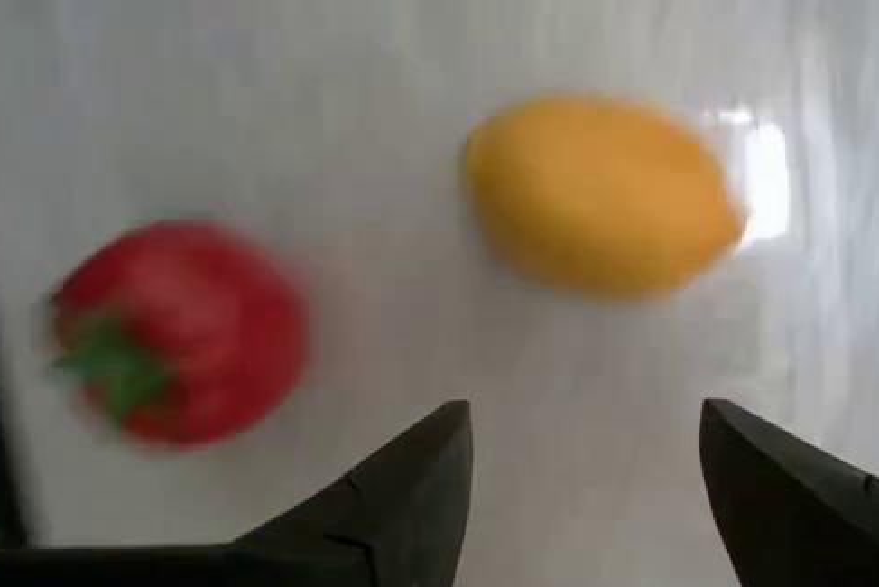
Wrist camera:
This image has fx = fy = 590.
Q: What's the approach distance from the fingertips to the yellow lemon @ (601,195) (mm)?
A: 75 mm
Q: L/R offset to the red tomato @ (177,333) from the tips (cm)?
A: left by 10 cm
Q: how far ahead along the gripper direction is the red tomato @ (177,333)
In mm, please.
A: 50 mm
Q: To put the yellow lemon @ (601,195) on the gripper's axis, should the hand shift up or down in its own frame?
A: up
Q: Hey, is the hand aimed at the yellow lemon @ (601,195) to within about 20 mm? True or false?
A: false
